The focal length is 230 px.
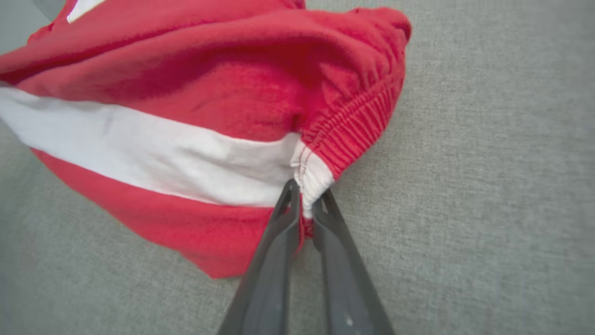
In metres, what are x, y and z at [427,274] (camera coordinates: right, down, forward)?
(0.050, 0.041, 0.087)

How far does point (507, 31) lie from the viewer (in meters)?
0.137

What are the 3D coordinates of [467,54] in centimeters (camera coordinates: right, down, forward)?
(10.1, -6.7, 13.3)

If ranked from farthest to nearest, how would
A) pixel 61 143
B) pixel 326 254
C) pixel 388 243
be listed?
pixel 61 143, pixel 388 243, pixel 326 254

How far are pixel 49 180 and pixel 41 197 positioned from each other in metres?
0.013

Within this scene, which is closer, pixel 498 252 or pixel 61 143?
pixel 498 252

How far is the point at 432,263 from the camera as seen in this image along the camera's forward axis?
8.8cm

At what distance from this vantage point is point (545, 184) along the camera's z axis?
0.297 ft

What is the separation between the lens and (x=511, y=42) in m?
0.131

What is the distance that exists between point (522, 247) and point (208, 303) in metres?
0.131

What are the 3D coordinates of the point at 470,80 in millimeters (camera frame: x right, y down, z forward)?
(95, -47, 123)

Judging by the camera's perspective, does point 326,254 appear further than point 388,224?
No

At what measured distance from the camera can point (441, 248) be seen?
8.9 centimetres

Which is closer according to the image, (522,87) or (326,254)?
(326,254)

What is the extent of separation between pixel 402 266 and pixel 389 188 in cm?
3.3

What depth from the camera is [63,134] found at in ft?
0.420

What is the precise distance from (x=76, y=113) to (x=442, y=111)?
0.201m

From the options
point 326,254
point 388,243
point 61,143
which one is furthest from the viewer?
point 61,143

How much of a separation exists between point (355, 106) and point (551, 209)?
0.087 meters

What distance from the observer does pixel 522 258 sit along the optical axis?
0.082 meters

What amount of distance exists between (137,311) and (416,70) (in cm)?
19.9

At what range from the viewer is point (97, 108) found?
0.123 metres

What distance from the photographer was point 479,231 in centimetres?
8.9
